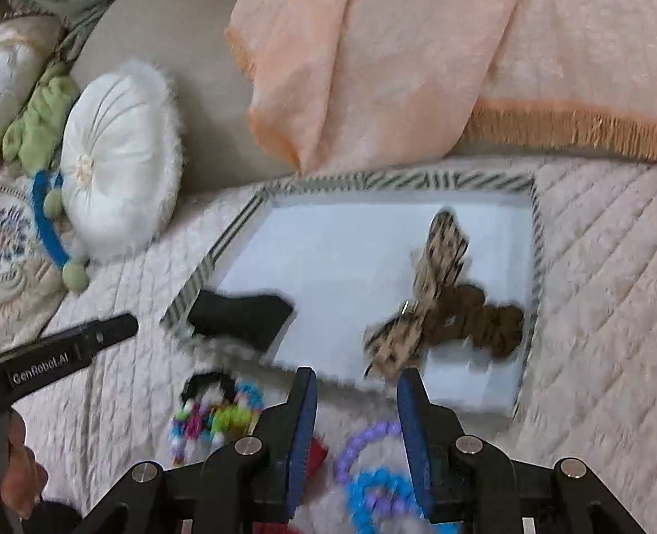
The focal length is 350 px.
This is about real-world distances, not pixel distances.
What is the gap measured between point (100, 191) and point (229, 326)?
1.457 ft

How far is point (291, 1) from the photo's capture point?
0.354 m

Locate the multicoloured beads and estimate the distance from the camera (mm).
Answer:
(213, 413), 249 mm

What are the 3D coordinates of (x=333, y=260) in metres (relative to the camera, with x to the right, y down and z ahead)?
(0.004, -0.007, 0.348)

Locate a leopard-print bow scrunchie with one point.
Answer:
(439, 308)

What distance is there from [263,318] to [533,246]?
0.236 meters

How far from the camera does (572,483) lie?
52 millimetres

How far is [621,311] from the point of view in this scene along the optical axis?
193 mm

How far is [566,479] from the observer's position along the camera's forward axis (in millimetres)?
54

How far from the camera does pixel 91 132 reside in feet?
1.658

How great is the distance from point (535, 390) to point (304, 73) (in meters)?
0.419

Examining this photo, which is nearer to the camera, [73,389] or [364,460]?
[364,460]

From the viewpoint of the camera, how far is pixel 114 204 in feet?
1.696

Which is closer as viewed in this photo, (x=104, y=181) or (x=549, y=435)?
(x=549, y=435)

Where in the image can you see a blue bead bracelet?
(399, 523)

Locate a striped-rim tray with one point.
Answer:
(535, 252)

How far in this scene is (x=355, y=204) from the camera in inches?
15.88

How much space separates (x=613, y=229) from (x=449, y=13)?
0.917 feet

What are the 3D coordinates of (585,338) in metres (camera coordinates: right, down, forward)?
(0.182, 0.048, 0.194)

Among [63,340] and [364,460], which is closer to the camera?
[63,340]

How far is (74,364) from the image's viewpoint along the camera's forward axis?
0.136 m

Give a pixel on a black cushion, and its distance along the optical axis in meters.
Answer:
(241, 317), 0.297 meters

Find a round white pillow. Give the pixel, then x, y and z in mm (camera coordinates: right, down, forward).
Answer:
(122, 173), at (-347, -162, 500)
